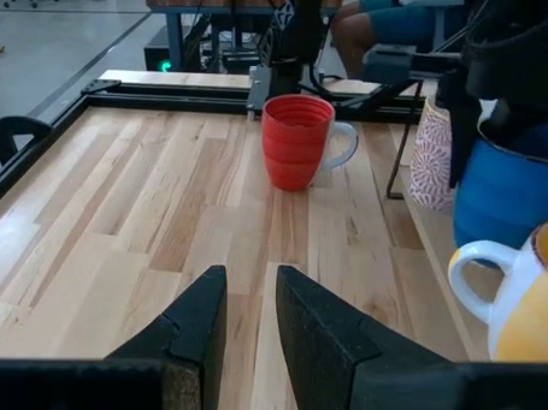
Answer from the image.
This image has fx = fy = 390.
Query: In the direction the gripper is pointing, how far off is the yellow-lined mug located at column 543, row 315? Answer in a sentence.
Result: The yellow-lined mug located at column 543, row 315 is 0.093 metres ahead.
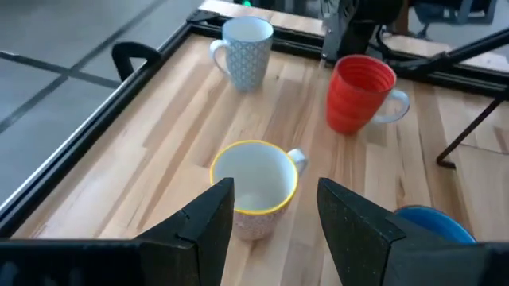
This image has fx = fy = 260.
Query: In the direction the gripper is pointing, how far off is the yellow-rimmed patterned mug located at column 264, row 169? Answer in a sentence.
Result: The yellow-rimmed patterned mug located at column 264, row 169 is 0.159 metres ahead.
